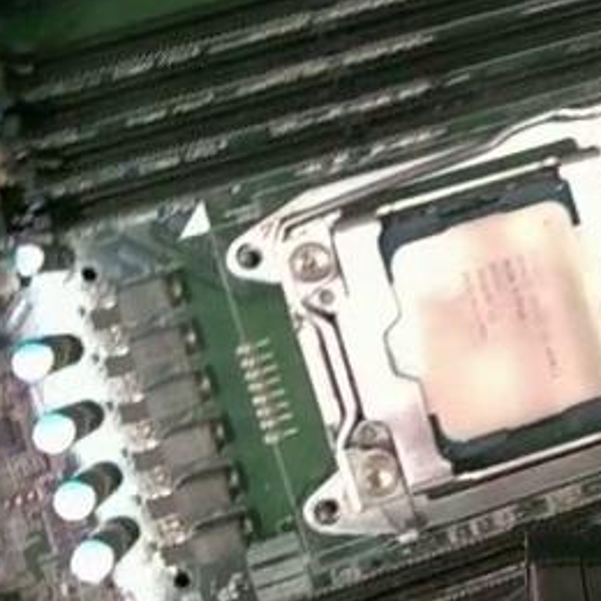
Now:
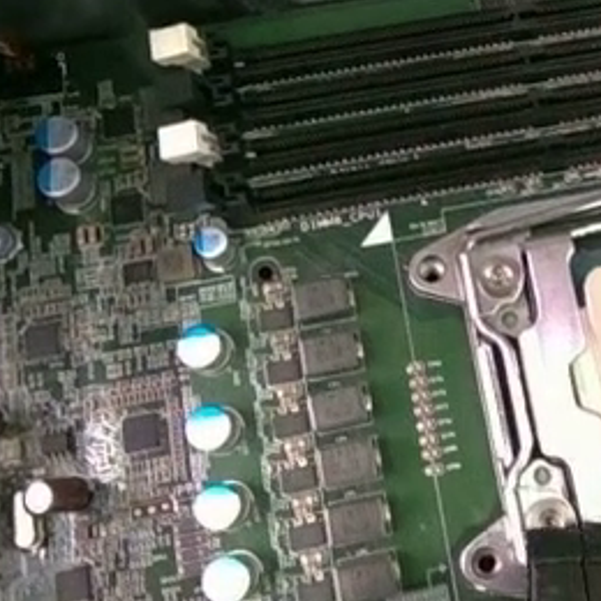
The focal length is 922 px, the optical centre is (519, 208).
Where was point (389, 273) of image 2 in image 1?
[210, 262]
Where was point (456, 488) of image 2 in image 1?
[294, 451]
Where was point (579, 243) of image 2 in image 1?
[386, 220]
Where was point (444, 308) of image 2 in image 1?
[267, 290]
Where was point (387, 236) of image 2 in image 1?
[204, 226]
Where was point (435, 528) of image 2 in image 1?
[279, 486]
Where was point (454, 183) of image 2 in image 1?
[264, 167]
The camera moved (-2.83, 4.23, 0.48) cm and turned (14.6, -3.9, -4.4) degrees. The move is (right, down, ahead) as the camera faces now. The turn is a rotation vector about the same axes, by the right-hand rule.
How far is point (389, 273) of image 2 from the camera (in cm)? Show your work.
Same point in image 1: (210, 262)
Lens distortion: small
With the camera's turn undone = (210, 262) rotated by (-14.6, 3.9, 4.4) degrees = (254, 480)
Shift in y = 480 - 273 = 207 px
Pixels from centre = 480 - 208 = 272 px
Depth = (focal length * move down - pixels from centre * move ahead) / shift = (922 * 4.23 - 272 * 0.48) / 207 = (3900.06 - 130.56) / 207 = 3769.5 / 207 = 18.2 cm
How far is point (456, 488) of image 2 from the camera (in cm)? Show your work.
Same point in image 1: (294, 451)
Lens distortion: small
With the camera's turn undone = (294, 451) rotated by (-14.6, 3.9, 4.4) degrees = (311, 702)
Shift in y = 702 - 488 = 214 px
Pixels from centre = 702 - 208 = 494 px
Depth = (focal length * move down - pixels from centre * move ahead) / shift = (922 * 4.23 - 494 * 0.48) / 214 = (3900.06 - 237.12) / 214 = 3662.94 / 214 = 17.1 cm
